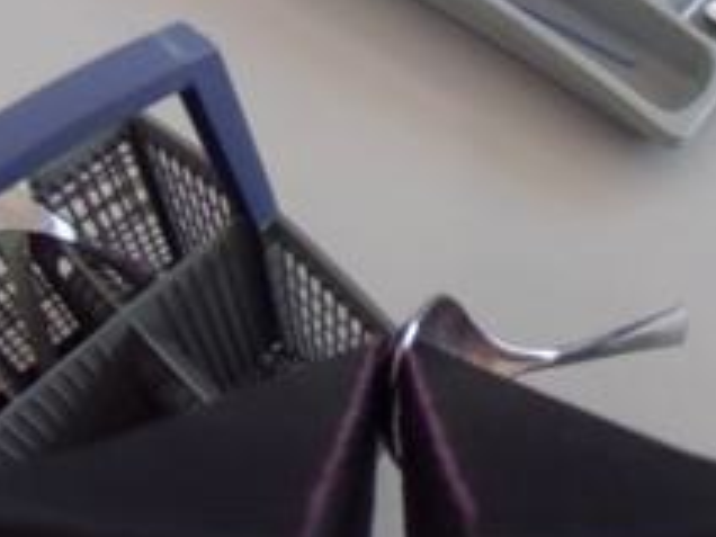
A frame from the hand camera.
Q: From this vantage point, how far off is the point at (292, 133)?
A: approx. 0.438 metres
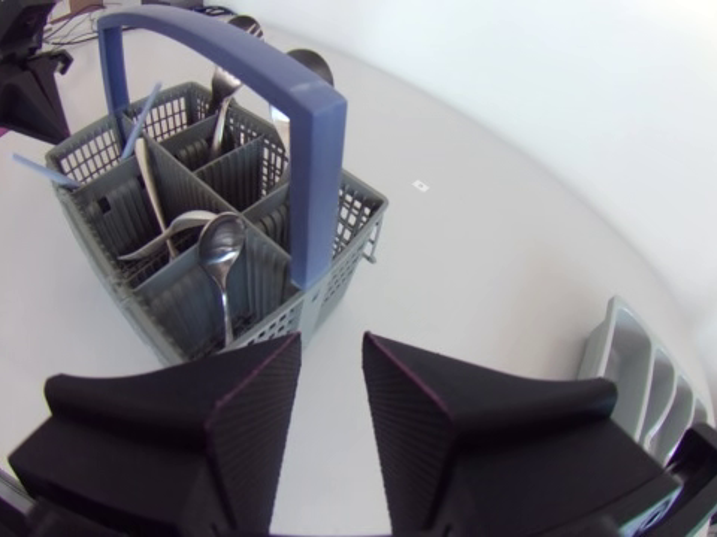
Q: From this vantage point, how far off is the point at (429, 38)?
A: approx. 0.520 metres
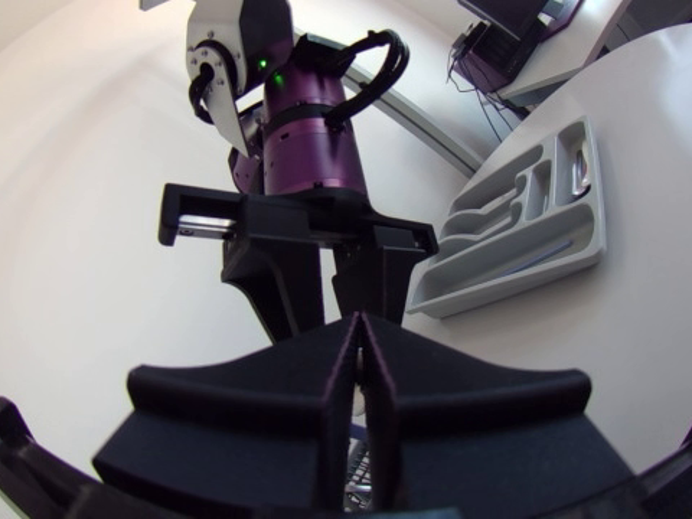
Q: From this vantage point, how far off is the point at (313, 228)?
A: approx. 0.154 metres
